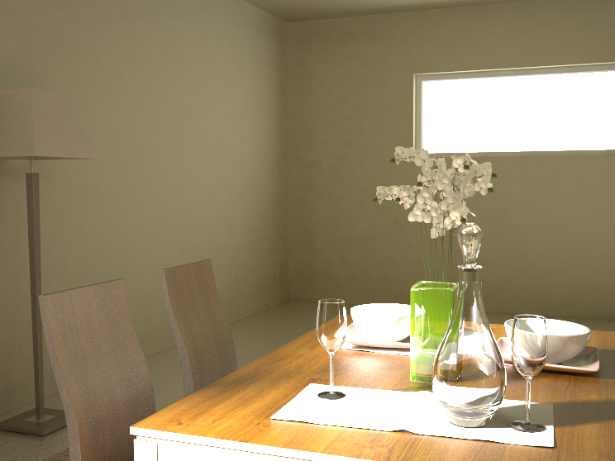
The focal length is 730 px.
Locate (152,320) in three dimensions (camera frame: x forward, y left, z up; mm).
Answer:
(5525, 1170, -677)

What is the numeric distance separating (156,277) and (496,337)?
360 cm

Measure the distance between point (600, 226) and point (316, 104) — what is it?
3083 mm

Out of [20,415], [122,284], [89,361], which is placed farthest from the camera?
[20,415]

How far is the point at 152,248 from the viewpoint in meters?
5.51

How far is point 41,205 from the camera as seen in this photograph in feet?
14.4

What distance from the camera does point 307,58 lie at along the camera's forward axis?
7.77m

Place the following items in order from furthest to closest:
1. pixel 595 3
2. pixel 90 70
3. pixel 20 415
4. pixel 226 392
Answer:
pixel 595 3
pixel 90 70
pixel 20 415
pixel 226 392

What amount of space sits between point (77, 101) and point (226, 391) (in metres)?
3.36

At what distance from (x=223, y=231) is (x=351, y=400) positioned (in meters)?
4.92

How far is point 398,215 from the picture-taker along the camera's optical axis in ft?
24.7

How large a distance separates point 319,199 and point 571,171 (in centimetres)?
254

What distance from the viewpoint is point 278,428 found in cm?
155

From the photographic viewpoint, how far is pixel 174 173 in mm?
5780

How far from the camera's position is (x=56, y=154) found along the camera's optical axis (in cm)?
369

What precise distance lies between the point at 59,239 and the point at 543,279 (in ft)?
15.0

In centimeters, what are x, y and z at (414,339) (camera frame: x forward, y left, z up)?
(188, -27, -28)

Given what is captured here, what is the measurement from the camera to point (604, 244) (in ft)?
22.4

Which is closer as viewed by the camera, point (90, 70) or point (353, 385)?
point (353, 385)

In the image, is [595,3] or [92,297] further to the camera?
[595,3]

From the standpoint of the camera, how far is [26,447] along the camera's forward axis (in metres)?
3.63

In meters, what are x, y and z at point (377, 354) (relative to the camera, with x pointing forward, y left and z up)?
(2.20, -0.21, -0.37)
